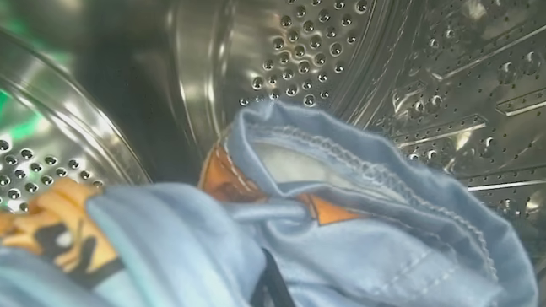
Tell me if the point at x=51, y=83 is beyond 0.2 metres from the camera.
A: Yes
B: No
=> A: Yes
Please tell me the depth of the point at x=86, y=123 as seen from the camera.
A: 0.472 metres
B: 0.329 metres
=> B: 0.329 metres
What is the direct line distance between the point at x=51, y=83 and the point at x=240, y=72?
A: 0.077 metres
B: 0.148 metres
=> B: 0.148 metres
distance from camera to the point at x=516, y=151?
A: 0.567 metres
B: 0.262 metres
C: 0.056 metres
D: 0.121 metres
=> B: 0.262 metres
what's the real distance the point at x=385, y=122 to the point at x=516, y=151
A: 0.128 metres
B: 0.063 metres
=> A: 0.128 metres
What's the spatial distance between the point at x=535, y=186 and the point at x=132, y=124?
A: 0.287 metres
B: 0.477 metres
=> A: 0.287 metres
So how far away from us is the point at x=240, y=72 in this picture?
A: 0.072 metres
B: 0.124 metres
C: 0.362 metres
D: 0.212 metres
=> C: 0.362 metres
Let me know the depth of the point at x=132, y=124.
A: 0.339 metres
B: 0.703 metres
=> A: 0.339 metres
